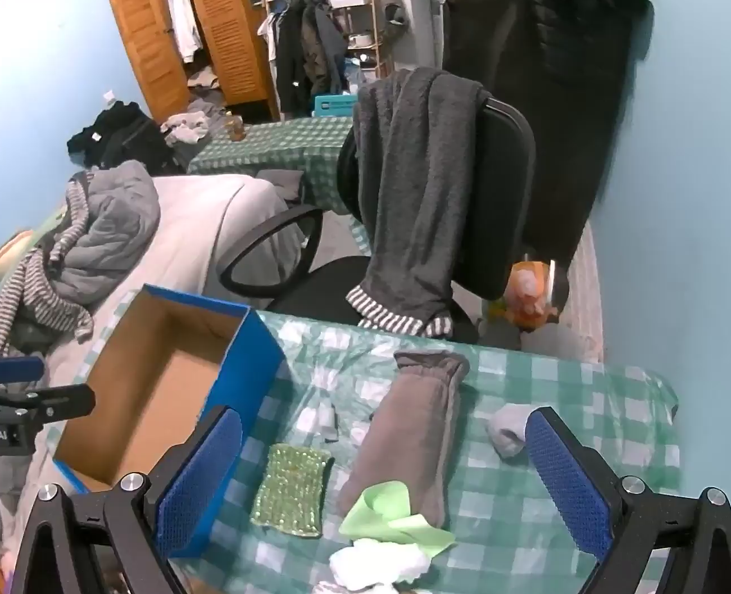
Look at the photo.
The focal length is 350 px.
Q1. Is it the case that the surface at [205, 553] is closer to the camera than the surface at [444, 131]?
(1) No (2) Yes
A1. 2

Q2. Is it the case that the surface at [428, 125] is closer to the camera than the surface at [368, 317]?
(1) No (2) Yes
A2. 2

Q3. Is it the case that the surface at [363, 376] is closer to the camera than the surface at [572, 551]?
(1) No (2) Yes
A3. 1

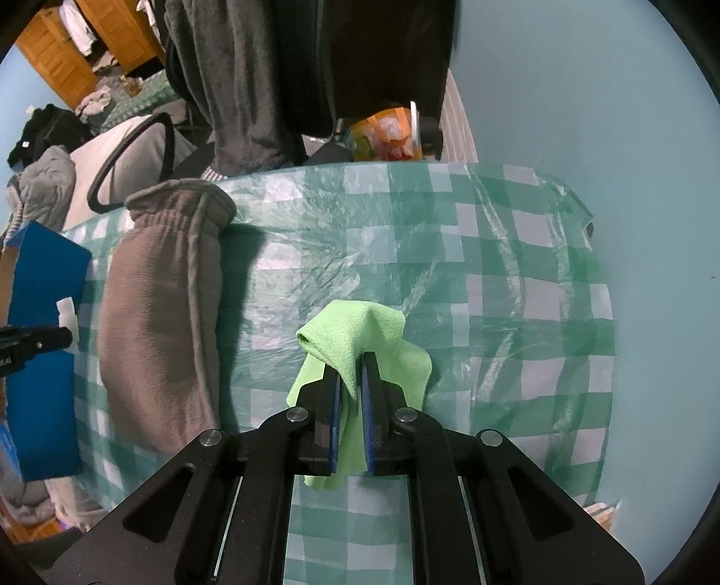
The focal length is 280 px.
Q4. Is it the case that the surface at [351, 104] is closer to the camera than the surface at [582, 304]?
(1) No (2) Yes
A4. 1

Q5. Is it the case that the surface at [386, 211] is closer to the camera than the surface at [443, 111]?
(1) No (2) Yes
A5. 2

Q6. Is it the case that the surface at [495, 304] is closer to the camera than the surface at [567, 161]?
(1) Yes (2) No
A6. 1

